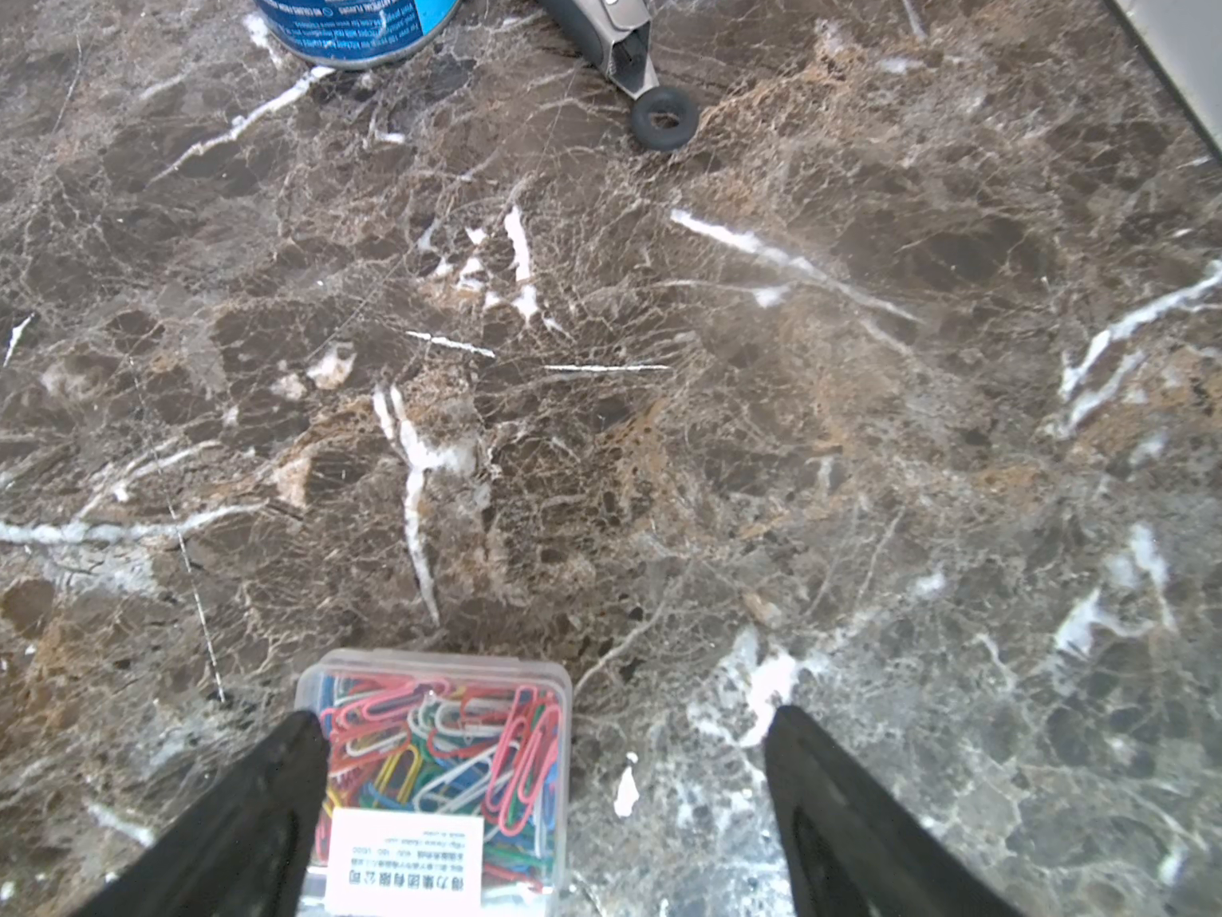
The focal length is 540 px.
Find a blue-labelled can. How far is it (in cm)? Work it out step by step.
Position in the image: (354, 13)
Endpoints: (262, 13), (452, 13)
Size in pixels = 452 - 262 = 190 px
Actual size ≈ 6.7 cm
Depth = focal length * actual size / size in pixels = 540 * 6.7 / 190 = 19.0 cm
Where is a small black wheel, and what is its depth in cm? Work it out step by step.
Position in the image: (663, 116)
Endpoints: (640, 142), (687, 95)
Size in pixels = sqrt((687 - 640)^2 + (142 - 95)^2) = 66 px
Actual size ≈ 2.3 cm
Depth = focal length * actual size / size in pixels = 540 * 2.3 / 66 = 18.8 cm
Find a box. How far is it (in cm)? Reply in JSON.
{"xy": [439, 835], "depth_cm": 12.3}
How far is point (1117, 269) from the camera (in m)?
0.174
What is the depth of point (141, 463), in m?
0.170
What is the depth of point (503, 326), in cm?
17.6
